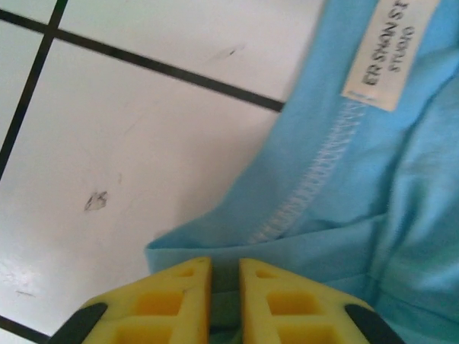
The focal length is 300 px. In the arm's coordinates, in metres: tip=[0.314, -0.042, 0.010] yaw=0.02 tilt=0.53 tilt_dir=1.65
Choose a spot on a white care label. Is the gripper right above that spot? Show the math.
White care label: pixel (376, 81)
Spot straight below the gripper: (224, 272)
Offset right in the image ≈ 0.049 m
Offset up in the image ≈ 0.060 m
Image right, in the arm's axes = (cos(yaw), sin(yaw)) = (cos(0.02), sin(0.02)) = (1.000, 0.020)
Image up, in the arm's axes = (-sin(yaw), cos(yaw)) = (-0.020, 1.000)
Move = offset right · image right + offset up · image up = 0.049 · (1.000, 0.020) + 0.060 · (-0.020, 1.000) = (0.048, 0.061) m
New position = tip + move = (0.314, -0.042) + (0.048, 0.061) = (0.362, 0.019) m
Distance to move = √(0.048² + 0.061²) = 0.078 m
Lined up (within 0.02 m)? 0.078 ≥ 0.02, so no
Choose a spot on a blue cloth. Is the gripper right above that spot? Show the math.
Blue cloth: pixel (349, 201)
Spot straight below the gripper: (224, 272)
Offset right in the image ≈ 0.038 m
Offset up in the image ≈ 0.022 m
Image right, in the arm's axes = (cos(yaw), sin(yaw)) = (cos(0.02), sin(0.02)) = (1.000, 0.020)
Image up, in the arm's axes = (-sin(yaw), cos(yaw)) = (-0.020, 1.000)
Move = offset right · image right + offset up · image up = 0.038 · (1.000, 0.020) + 0.022 · (-0.020, 1.000) = (0.038, 0.023) m
New position = tip + move = (0.314, -0.042) + (0.038, 0.023) = (0.352, -0.019) m
Distance to move = √(0.038² + 0.023²) = 0.044 m
Lined up (within 0.02 m)? 0.044 ≥ 0.02, so no
